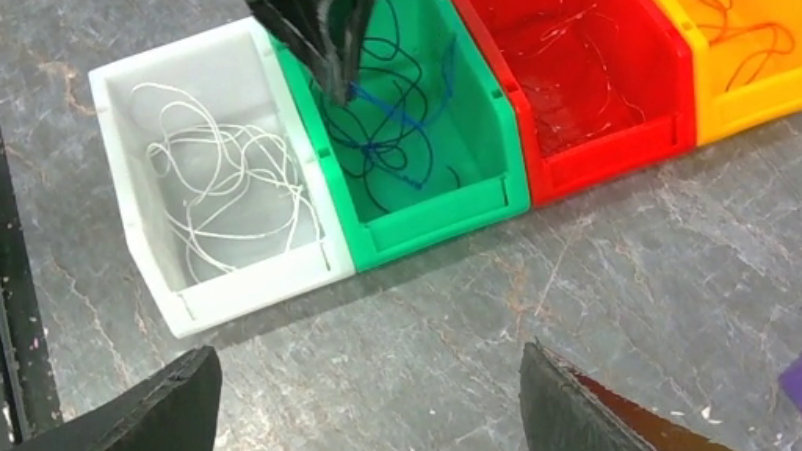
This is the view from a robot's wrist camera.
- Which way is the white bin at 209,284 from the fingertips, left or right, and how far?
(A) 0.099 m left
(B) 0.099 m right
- A
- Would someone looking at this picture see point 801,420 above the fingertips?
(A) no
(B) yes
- A
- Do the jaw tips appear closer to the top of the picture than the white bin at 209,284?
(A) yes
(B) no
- B
